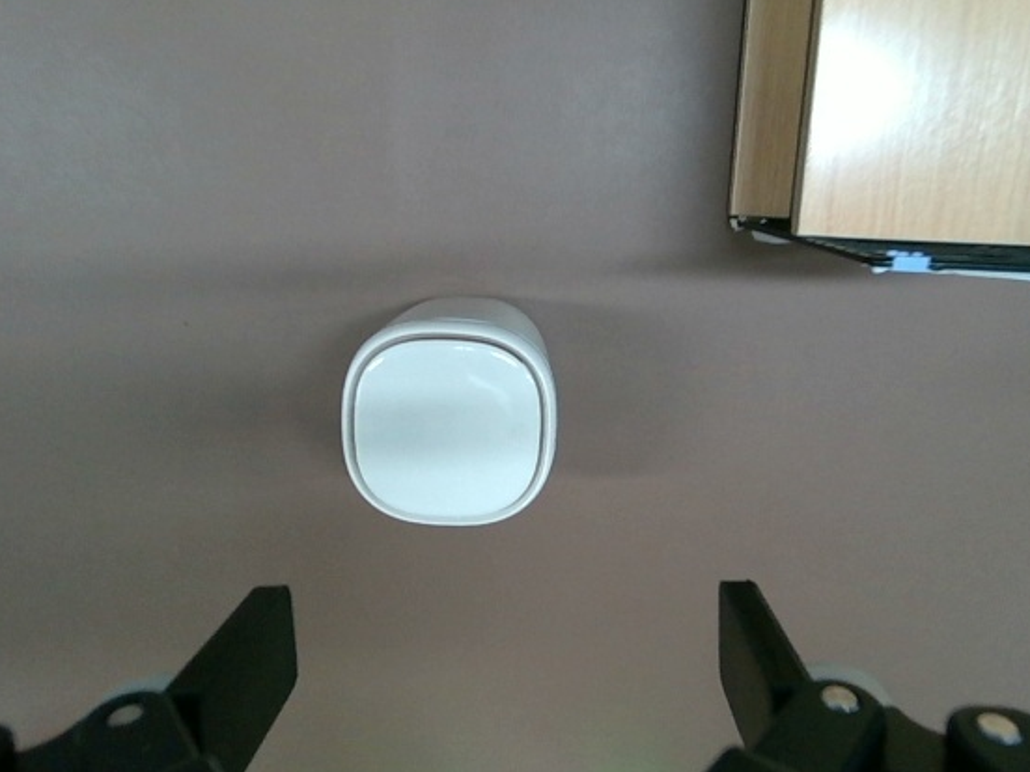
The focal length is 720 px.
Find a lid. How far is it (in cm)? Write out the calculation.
Pixel: (445, 450)
Edges: (351, 430), (543, 430)
Size in pixels = 543 - 351 = 192 px
True size ~ 11.9 cm
Depth = focal length * true size / size in pixels = 720 * 11.9 / 192 = 44.6 cm
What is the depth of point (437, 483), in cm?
45.1
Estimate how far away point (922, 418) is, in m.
0.595
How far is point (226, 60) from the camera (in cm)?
52.5
